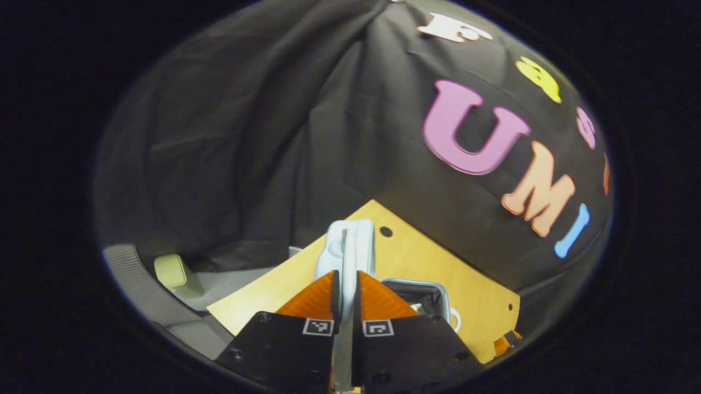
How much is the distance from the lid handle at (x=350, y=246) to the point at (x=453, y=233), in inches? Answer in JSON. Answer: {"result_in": 24.1}
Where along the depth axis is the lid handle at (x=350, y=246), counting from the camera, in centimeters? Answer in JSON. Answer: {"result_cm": 15.5}
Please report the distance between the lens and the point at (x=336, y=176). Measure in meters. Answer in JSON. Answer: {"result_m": 0.791}
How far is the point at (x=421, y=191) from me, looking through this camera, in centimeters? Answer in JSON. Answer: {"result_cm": 60.4}
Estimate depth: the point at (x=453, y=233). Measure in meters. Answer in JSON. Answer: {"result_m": 0.600}
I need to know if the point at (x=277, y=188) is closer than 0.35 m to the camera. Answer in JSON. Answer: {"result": false}
